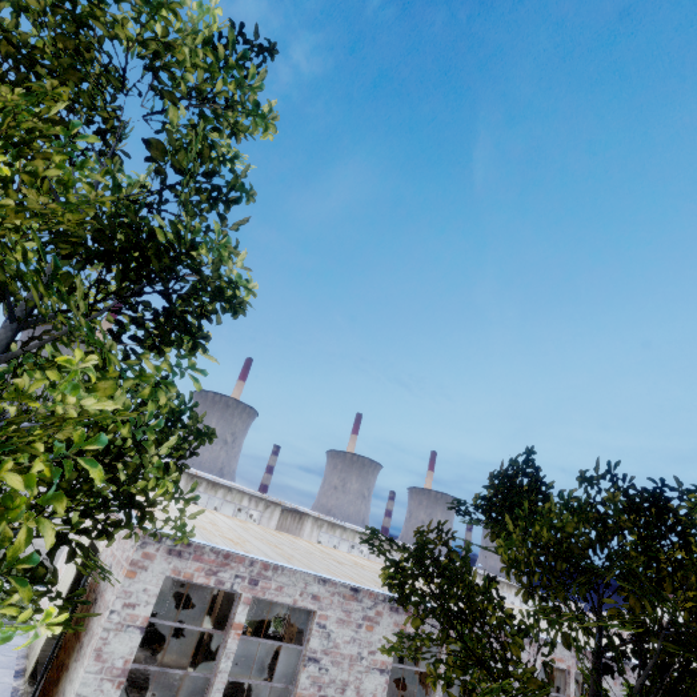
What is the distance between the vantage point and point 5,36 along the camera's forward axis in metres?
4.03

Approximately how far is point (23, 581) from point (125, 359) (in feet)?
7.62

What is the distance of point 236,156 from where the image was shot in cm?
636

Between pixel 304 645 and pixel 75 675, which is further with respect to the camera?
pixel 304 645

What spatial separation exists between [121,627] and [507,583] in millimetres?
48253

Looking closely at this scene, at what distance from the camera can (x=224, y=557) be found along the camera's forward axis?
868 cm

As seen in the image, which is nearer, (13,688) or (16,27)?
(16,27)

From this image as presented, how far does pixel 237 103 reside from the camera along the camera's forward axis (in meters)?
5.67

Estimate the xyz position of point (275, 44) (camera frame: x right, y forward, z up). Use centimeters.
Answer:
(-103, 599, 412)

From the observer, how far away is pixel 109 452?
16.4 ft

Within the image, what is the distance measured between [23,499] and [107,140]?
5.24 m

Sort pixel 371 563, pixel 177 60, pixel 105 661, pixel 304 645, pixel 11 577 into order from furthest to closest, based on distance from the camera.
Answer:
pixel 371 563 > pixel 304 645 > pixel 105 661 > pixel 177 60 > pixel 11 577

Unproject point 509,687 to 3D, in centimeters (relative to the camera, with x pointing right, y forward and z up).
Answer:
(216, 572, -461)

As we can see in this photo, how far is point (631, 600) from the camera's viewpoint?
5794 millimetres

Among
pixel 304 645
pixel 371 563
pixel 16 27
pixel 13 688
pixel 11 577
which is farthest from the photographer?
pixel 371 563

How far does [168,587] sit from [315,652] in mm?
22698

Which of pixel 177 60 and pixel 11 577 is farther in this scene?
pixel 177 60

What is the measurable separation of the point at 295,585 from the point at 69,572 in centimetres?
866

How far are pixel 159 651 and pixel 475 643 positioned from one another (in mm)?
14756

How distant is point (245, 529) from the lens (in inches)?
497

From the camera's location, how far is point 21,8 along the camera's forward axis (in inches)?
162

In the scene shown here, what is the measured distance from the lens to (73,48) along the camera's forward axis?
462 cm

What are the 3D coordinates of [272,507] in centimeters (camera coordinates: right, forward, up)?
(-606, 3240, -1249)
